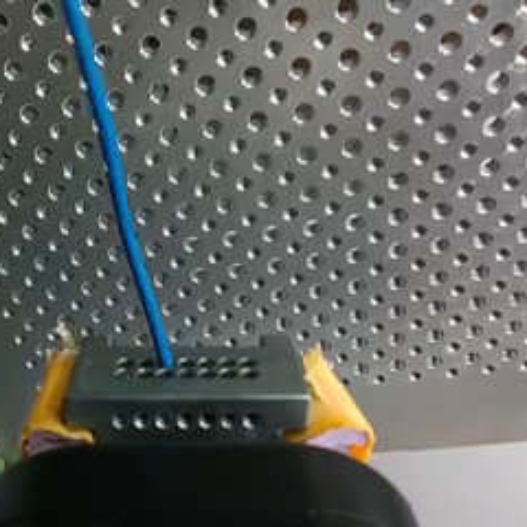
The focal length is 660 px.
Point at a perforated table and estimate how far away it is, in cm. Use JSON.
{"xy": [420, 165], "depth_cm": 30.3}
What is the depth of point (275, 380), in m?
0.110
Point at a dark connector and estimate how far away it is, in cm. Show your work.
Location: (189, 380)
Endpoints: (69, 389), (306, 389)
Size in the image = 306 − 69 = 237 px
Real size ≈ 3.9 cm
Depth = focal length × real size / size in the image = 660 × 3.9 / 237 = 10.9 cm
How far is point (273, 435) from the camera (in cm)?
10.7
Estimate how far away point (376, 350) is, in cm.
37.3
